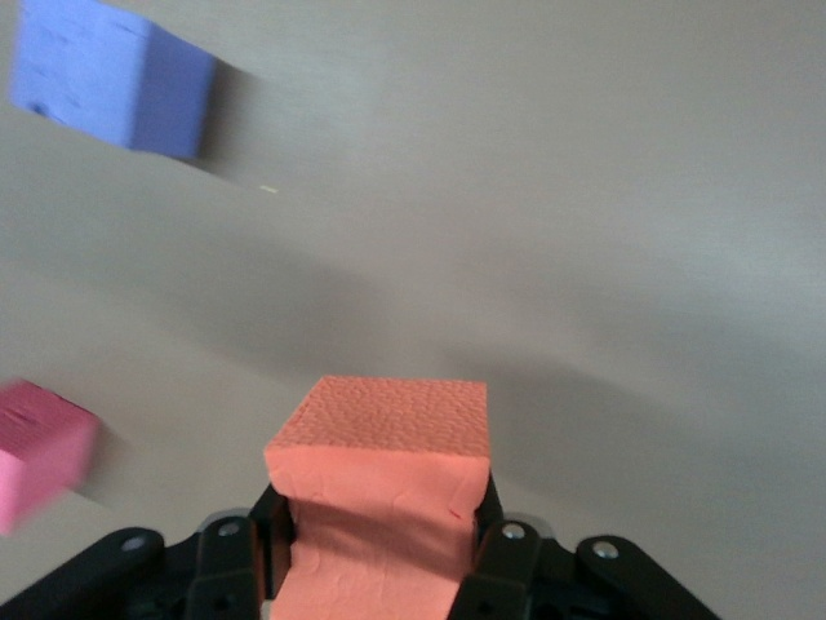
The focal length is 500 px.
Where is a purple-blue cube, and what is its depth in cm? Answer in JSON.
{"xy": [98, 70], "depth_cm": 22.6}
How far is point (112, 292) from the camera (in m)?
0.318
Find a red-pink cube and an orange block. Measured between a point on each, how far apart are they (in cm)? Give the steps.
Red-pink cube: at (47, 433), depth ≈ 31.4 cm
Orange block: at (380, 461), depth ≈ 13.0 cm
Gap across the image ≈ 22.8 cm
Depth gap = 31.4 - 13.0 = 18.4 cm
Straight-line distance = sqrt(gap across the image^2 + depth gap^2) = sqrt(22.8^2 + 18.4^2) = 29.3 cm
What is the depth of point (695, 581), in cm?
31.1
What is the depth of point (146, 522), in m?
0.359
